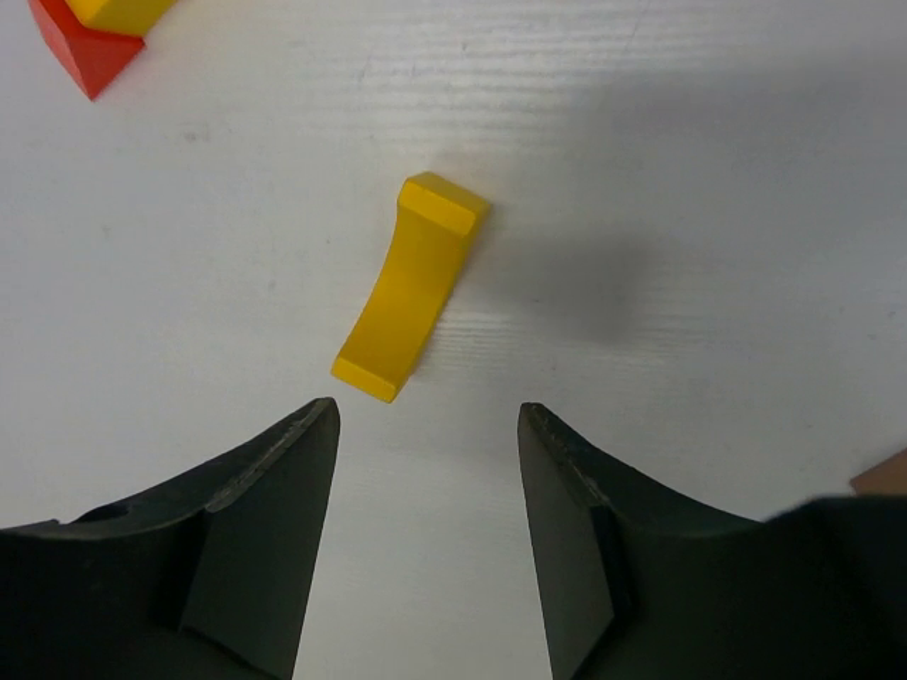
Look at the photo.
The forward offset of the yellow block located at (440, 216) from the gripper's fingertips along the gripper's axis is 60 mm.
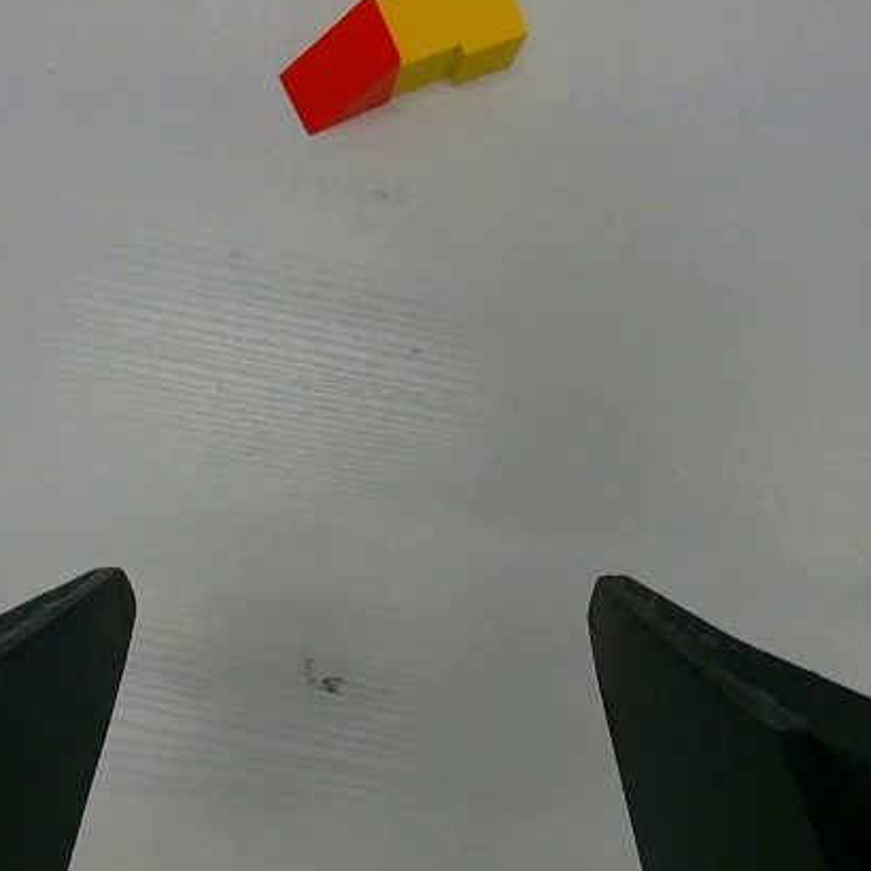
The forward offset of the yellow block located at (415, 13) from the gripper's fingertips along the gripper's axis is 231 mm.
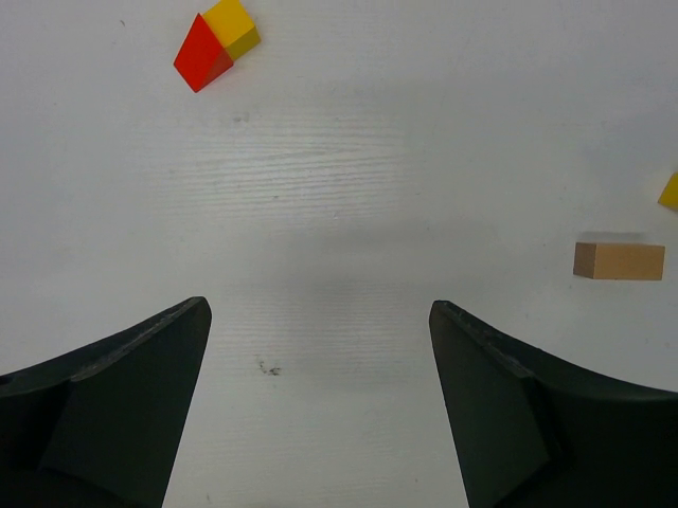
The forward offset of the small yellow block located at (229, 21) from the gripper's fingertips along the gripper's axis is 199 mm.
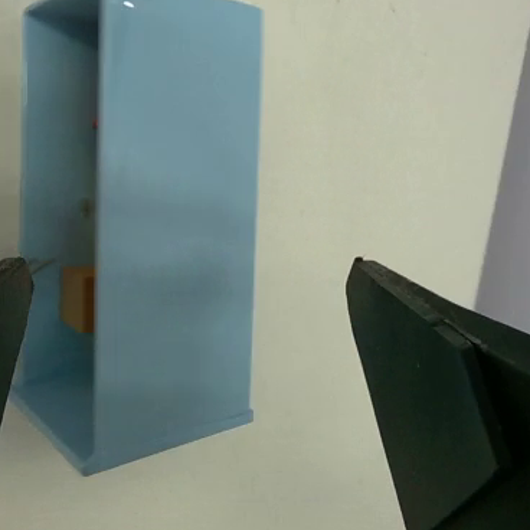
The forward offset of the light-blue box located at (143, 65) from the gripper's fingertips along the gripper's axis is 65 mm.
